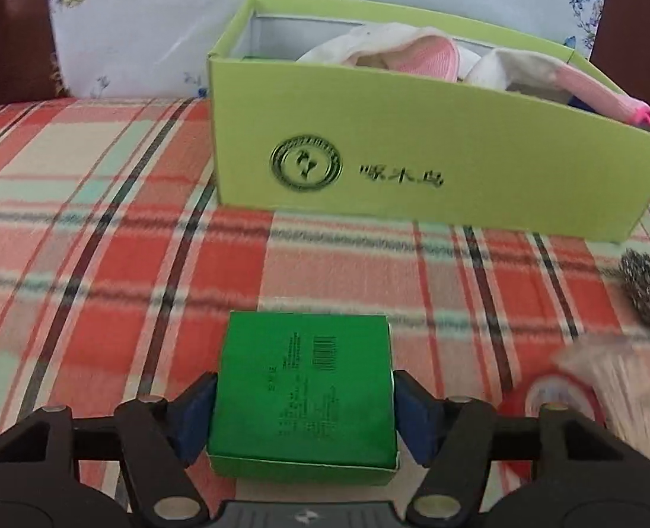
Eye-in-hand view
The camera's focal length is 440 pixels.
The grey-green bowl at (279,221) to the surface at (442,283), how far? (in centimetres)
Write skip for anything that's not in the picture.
skip

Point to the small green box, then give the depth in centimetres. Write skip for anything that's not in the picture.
(306,381), 13.2 cm

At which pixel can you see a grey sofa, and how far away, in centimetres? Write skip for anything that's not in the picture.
skip

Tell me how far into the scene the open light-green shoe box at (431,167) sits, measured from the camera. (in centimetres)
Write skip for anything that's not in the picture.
22.1 cm

